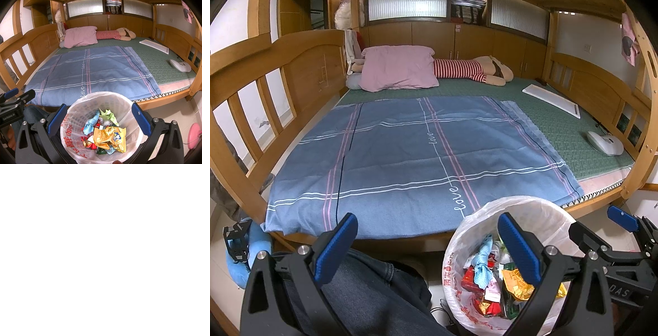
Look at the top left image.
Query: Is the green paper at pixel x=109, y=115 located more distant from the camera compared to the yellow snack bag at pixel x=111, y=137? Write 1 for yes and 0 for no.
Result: 1
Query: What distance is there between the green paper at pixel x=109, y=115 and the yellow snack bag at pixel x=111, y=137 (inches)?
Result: I get 5.9 in.
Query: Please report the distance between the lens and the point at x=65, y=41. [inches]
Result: 37.4 in.
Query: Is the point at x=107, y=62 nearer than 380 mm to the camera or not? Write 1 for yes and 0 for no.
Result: 0
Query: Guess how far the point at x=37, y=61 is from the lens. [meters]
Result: Somewhere near 0.636 m.
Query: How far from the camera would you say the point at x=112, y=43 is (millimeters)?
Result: Depth: 938 mm.
